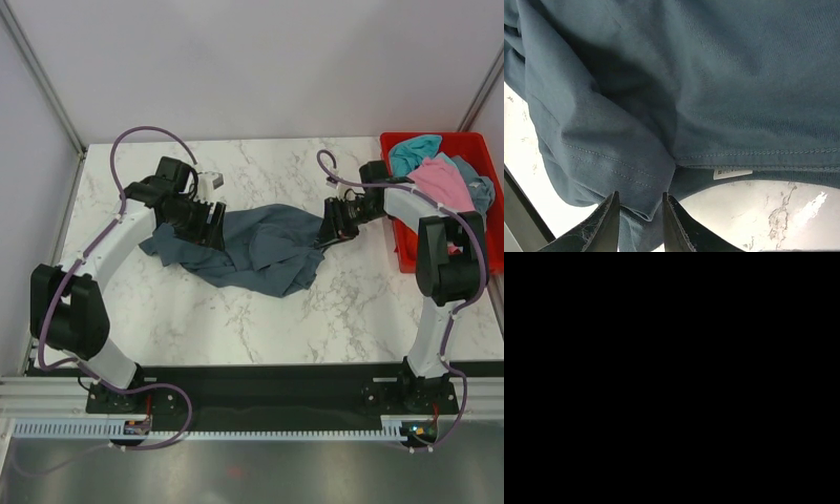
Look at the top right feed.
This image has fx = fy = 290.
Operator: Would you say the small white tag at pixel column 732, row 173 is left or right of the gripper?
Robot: Should be right.
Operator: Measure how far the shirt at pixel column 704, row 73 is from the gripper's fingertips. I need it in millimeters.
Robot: Something like 74 mm.
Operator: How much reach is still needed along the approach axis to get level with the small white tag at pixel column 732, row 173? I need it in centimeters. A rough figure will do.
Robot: 2 cm more.
